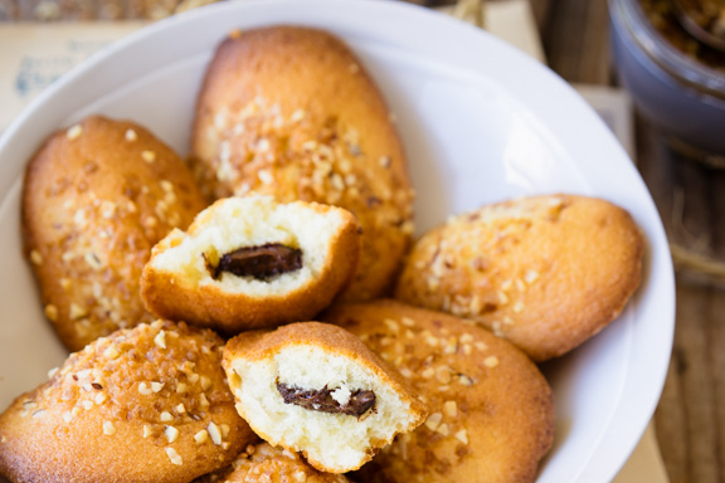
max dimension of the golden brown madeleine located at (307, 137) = 3.0 inches
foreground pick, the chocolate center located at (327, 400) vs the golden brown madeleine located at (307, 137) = the chocolate center
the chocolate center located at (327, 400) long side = 0.9 inches
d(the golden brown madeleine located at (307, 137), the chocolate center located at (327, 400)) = 3.4 inches
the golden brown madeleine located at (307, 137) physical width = 2.1 inches
